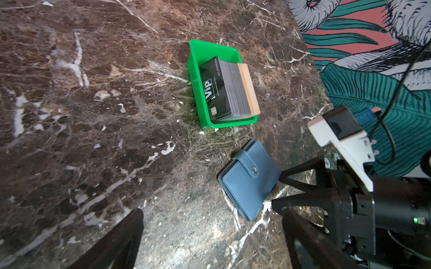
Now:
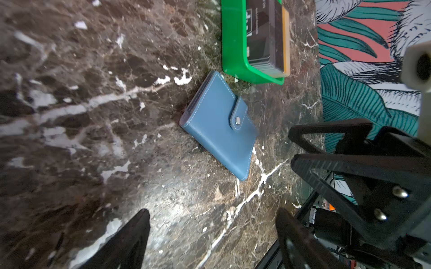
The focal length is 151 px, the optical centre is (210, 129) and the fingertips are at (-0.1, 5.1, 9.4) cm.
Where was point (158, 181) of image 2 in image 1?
[160, 233]
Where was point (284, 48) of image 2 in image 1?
[247, 94]
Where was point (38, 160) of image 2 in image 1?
[82, 236]
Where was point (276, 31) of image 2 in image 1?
[235, 86]
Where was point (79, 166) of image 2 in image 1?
[105, 234]
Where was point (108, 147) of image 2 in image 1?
[121, 217]
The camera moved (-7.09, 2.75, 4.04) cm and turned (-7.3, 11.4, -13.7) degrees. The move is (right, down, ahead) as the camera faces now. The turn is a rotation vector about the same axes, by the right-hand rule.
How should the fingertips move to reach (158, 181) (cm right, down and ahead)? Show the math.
Match in image 1: (160, 233)
Lens distortion: small
With the camera's turn undone = (160, 233) rotated by (7.3, -11.4, 13.7) degrees = (107, 198)
Shift in x = 107 - 158 = -51 px
Pixels from centre = 107 - 210 = -103 px
Depth = (focal length * move right - pixels from centre * move ahead) / shift = (151 * (-7.09) - (-103) * 4.04) / (-51) = (-1070.59 - (-416.12)) / (-51) = -654.47 / (-51) = 12.8 cm
Right of the camera ~ -4.5 cm
Down from the camera ~ 4.1 cm
From the fingertips = (right, down, depth) - fingertips = (-4.5, 4.1, 12.8) - (-0.1, 5.1, 9.4) = (-4.4, -1.0, 3.4) cm
Between the fingers? no
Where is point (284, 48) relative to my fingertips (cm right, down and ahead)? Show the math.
Match in image 1: (247, 94)
Lens distortion: small
With the camera's turn undone = (247, 94) rotated by (7.3, -11.4, 13.7) degrees = (227, 81)
Shift in x = 227 - 284 = -57 px
Pixels from centre = 227 - 210 = 17 px
Depth = (focal length * move right - pixels from centre * move ahead) / shift = (151 * (-7.09) - 17 * 4.04) / (-57) = (-1070.59 - 68.68) / (-57) = -1139.27 / (-57) = 20.0 cm
Right of the camera ~ 9.7 cm
Down from the camera ~ -10.1 cm
From the fingertips = (right, down, depth) - fingertips = (9.7, -10.1, 20.0) - (-0.1, 5.1, 9.4) = (9.8, -15.2, 10.6) cm
Between the fingers? no
